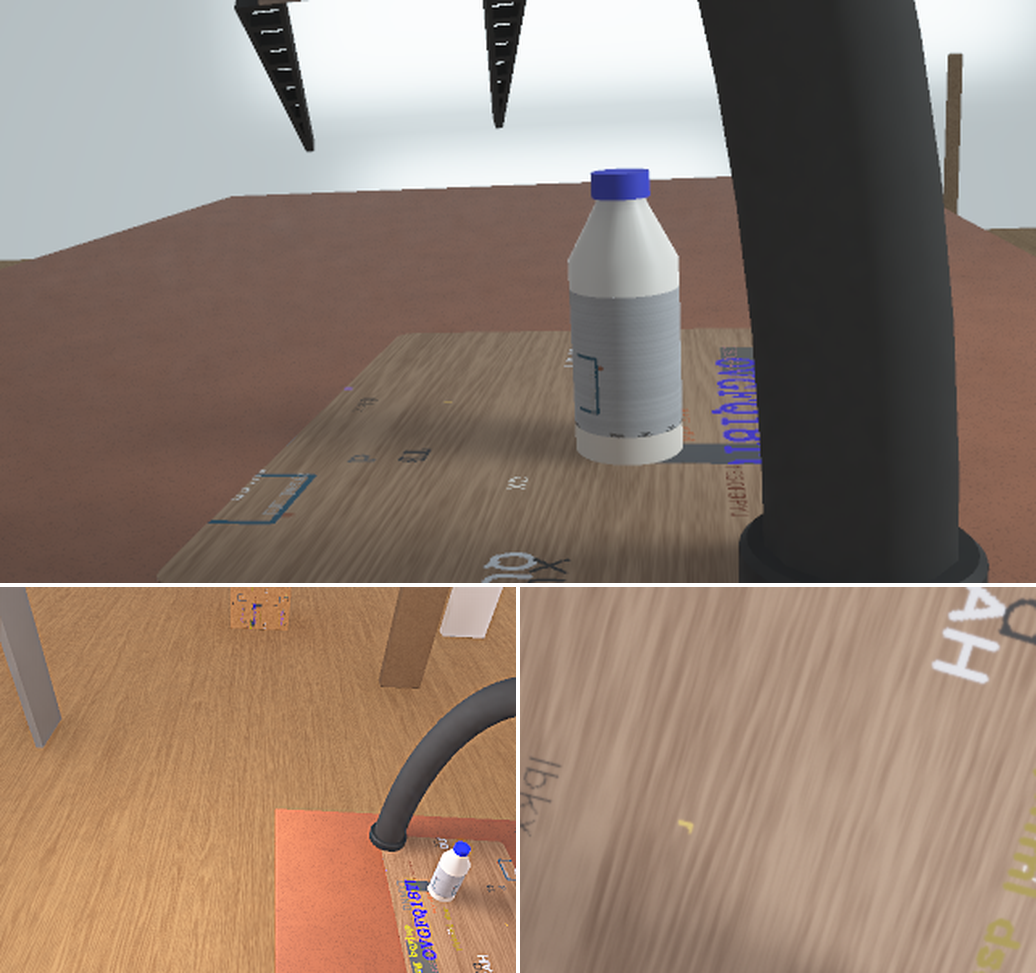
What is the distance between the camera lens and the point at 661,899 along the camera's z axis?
29.9 centimetres

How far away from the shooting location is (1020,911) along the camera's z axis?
0.322m

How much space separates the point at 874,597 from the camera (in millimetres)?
294

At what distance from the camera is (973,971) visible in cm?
32.4

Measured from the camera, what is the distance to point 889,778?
30.5 centimetres

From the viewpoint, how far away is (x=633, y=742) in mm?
288

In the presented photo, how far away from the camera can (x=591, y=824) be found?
0.951ft
